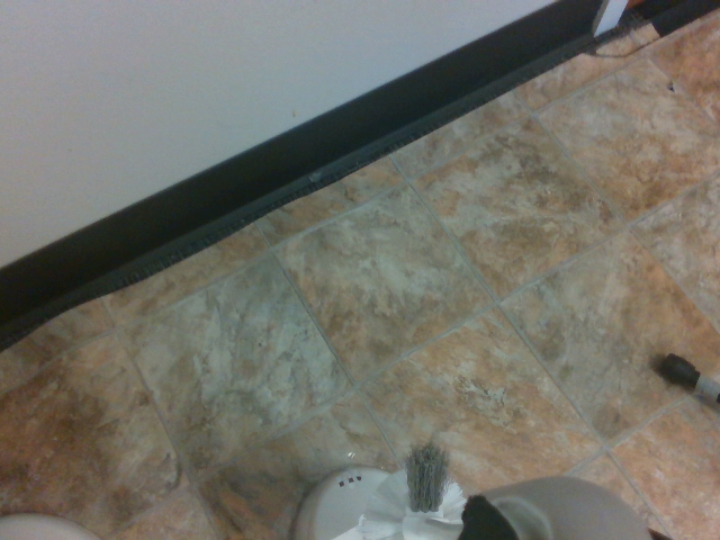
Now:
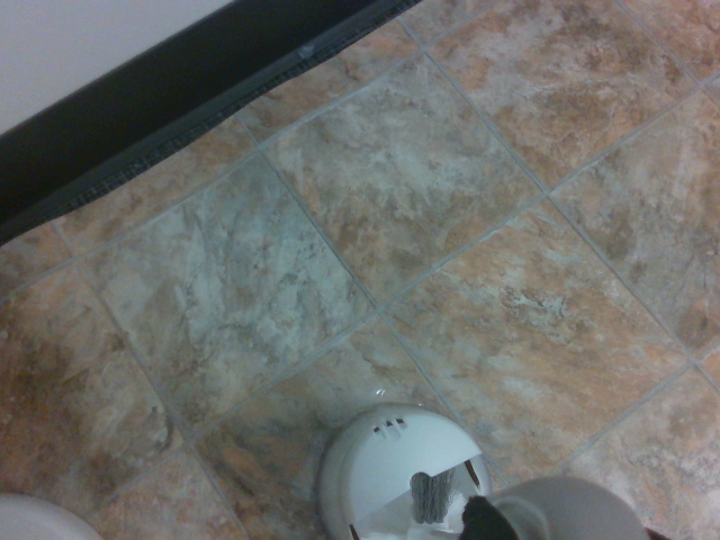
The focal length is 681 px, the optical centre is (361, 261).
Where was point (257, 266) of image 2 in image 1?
[260, 344]
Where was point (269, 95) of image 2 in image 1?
[283, 208]
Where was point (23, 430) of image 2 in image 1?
[61, 464]
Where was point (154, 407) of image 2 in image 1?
[168, 454]
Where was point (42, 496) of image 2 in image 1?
[72, 519]
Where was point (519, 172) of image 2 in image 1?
[476, 284]
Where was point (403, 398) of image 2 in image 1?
[369, 461]
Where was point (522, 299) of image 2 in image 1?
[471, 387]
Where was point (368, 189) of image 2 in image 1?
[355, 289]
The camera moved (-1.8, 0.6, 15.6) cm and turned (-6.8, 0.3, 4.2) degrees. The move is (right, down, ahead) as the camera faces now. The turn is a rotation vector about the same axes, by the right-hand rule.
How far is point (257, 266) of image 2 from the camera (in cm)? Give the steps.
Match in image 1: (260, 344)
Lens distortion: small
Without the rotation = (260, 344) rotated by (6.8, -0.3, -4.2) degrees = (261, 270)
Parallax in x = 261 - 257 = 4 px, too small to triangulate
Depth by eye ~ 60.9 cm
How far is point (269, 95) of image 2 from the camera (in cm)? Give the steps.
Match in image 1: (283, 208)
Lens distortion: small
Without the rotation = (283, 208) rotated by (6.8, -0.3, -4.2) degrees = (271, 132)
Parallax in y = 132 - 95 = 37 px
Pixels from centre = 132 - 261 = -129 px
Depth = (focal length * move down - pixels from centre * move ahead) / parallax = (681 * 0.6 - (-129) * 15.6) / 37 = (408.6 - (-2012.4)) / 37 = 2421 / 37 = 65.4 cm
